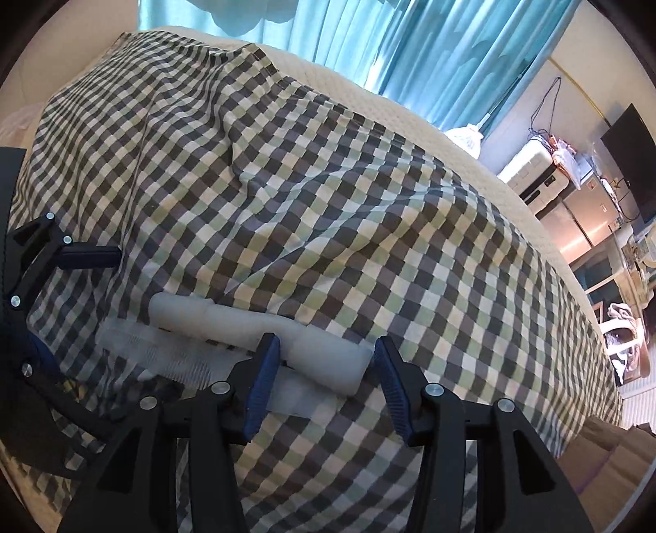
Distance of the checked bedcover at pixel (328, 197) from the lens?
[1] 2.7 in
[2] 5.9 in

2

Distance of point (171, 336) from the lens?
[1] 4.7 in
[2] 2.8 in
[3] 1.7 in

1

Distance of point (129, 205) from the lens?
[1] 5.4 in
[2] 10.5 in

1

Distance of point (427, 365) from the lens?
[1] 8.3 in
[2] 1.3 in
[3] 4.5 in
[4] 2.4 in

3

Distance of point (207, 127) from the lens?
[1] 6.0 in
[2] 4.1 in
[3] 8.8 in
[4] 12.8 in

1

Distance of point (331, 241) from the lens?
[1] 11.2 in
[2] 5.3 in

2

